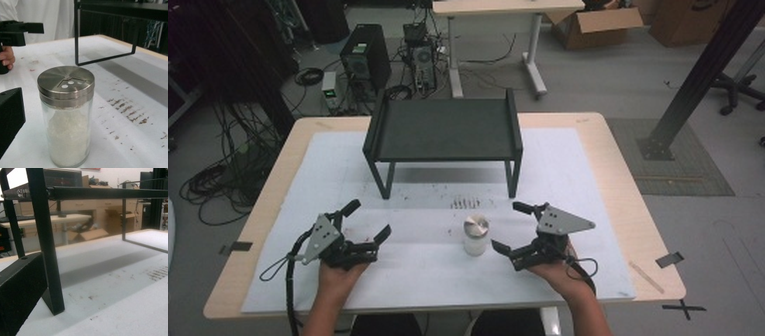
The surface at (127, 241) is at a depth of 19.4 in.
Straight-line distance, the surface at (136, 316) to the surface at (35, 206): 6.6 in.
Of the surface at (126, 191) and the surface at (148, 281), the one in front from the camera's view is the surface at (126, 191).
